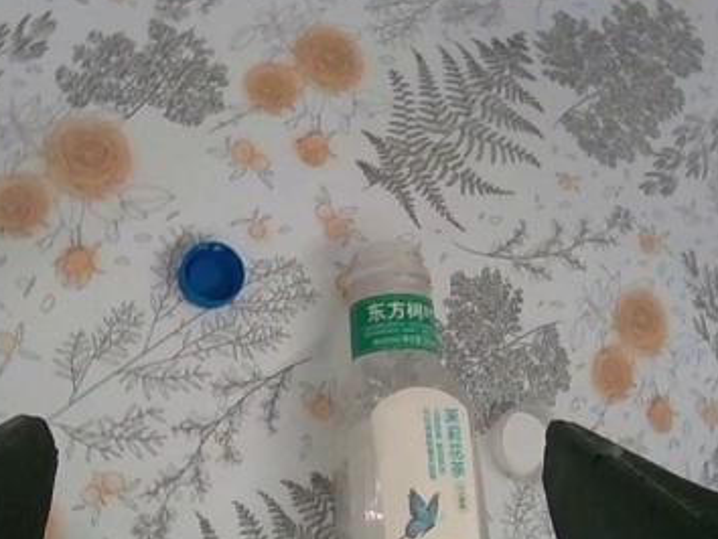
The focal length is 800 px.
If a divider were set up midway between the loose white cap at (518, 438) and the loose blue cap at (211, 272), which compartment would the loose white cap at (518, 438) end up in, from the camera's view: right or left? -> right
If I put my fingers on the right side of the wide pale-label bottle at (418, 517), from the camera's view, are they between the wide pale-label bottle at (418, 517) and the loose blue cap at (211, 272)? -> no
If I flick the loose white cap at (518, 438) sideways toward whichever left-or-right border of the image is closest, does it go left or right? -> right
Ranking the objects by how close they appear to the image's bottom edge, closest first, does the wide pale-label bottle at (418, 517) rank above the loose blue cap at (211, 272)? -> yes
